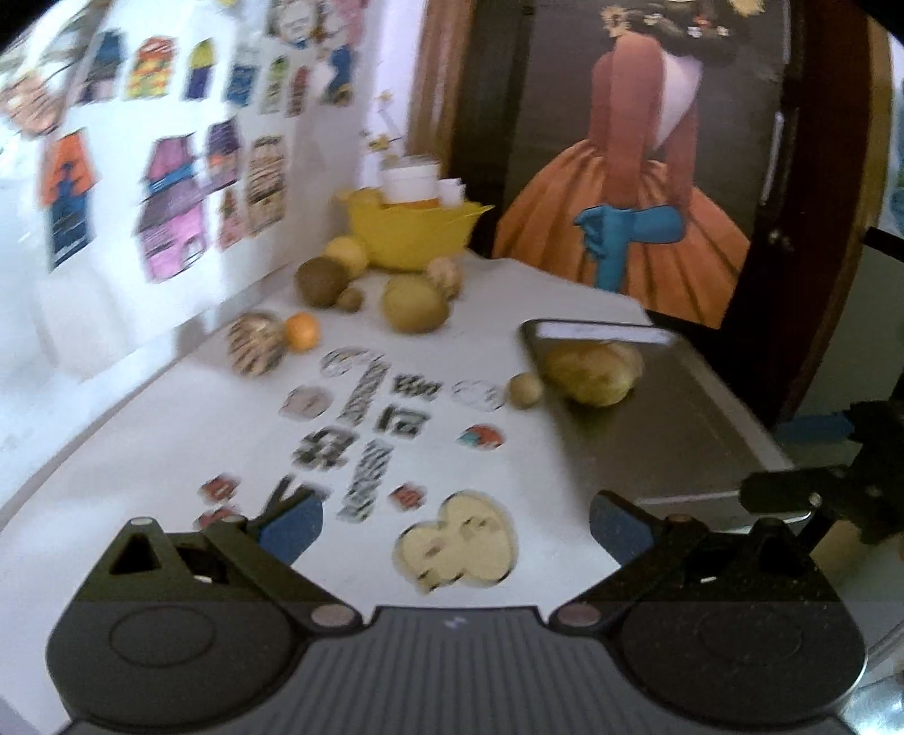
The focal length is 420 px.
Q1. If you number the objects in this photo along a horizontal line so that the striped ball gets a larger number than the large greenish fruit at pixel (415,302), do you start counting from the left or right?
A1. right

Q2. If a spotlight crossed the photo starting at the right edge, would it light the striped ball after or before lighting the centre?
A2. after

Q3. Suppose a bug flipped the camera feed horizontally. Would the brown kiwi then show up to the right or left of the small round fruit at pixel (525,389)?
A3. right

